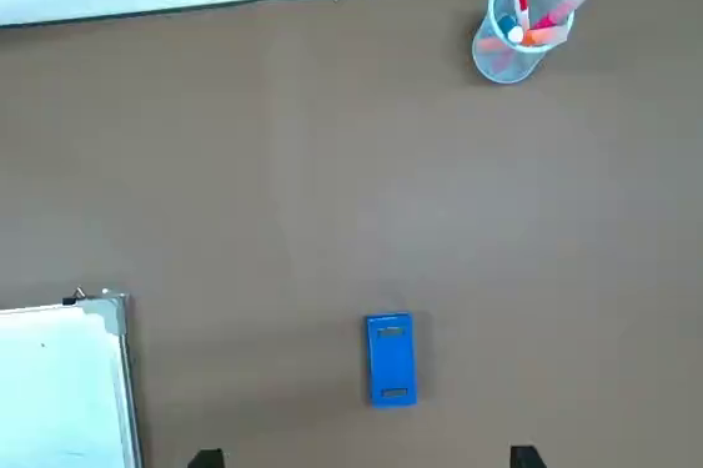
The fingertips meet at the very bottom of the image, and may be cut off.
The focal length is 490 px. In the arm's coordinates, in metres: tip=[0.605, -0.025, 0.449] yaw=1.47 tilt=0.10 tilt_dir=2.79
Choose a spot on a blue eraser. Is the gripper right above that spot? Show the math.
Blue eraser: pixel (390, 331)
Going straight down, the gripper lands at: (383, 322)
Gap right in the picture ≈ 0.008 m
Gap up in the picture ≈ -0.010 m
Picture right, in the arm's axes = (cos(yaw), sin(yaw)) = (cos(1.47), sin(1.47)) = (0.101, 0.995)
Picture up, in the arm's axes = (-sin(yaw), cos(yaw)) = (-0.995, 0.101)
Move = gap right · picture right + gap up · picture up = 0.008 · (0.101, 0.995) + (-0.010) · (-0.995, 0.101) = (0.011, 0.007) m
Target = tip + move = (0.605, -0.025) + (0.011, 0.007) = (0.616, -0.018) m
Distance to move = √(0.011² + 0.007²) = 0.013 m
Lined up (within 0.02 m)? 0.013 < 0.02, so yes
